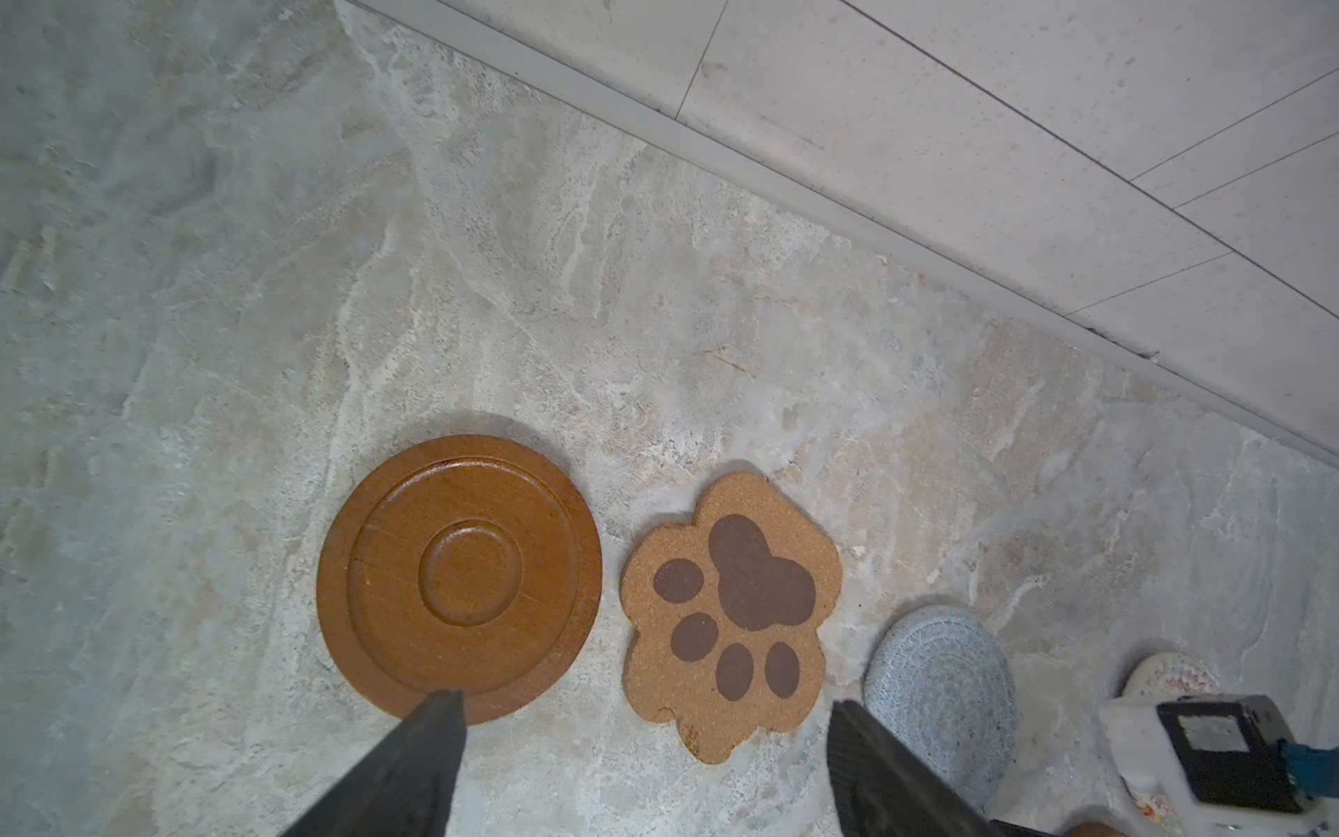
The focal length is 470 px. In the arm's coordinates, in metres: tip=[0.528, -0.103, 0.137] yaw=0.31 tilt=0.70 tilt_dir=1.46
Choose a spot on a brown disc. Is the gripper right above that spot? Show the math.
Brown disc: pixel (461, 580)
Going straight down, the gripper lands at: (567, 605)
Error right in the picture: about -0.044 m
Error up in the picture: about 0.011 m
Picture right, in the arm's axes = (cos(yaw), sin(yaw)) = (cos(0.31), sin(0.31)) = (0.952, 0.305)
Picture up, in the arm's axes = (-sin(yaw), cos(yaw)) = (-0.305, 0.952)
Move = error right * picture right + error up * picture up = -0.044 * (0.952, 0.305) + 0.011 * (-0.305, 0.952) = (-0.045, -0.003) m
Target = tip + move = (0.528, -0.103) + (-0.045, -0.003) = (0.483, -0.106) m
Length of the move = sqrt((-0.045)^2 + (-0.003)^2) = 0.045 m
Lined up (within 0.02 m)? 0.045 >= 0.02, so no
